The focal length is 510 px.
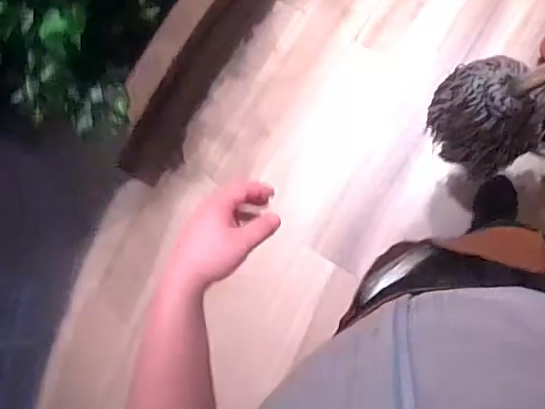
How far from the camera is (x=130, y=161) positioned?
65.97 inches

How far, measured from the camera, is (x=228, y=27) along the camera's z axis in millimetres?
1632

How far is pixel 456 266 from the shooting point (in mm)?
535

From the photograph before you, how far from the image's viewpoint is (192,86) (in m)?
1.652

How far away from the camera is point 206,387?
1.615 ft

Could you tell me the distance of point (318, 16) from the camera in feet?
5.327

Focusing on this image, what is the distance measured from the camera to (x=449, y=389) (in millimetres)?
263

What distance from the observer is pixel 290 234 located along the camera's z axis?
1.528 m

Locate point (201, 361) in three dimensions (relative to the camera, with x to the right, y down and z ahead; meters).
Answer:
(-0.081, 0.154, 0.496)

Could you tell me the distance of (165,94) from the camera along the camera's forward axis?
1.616 m
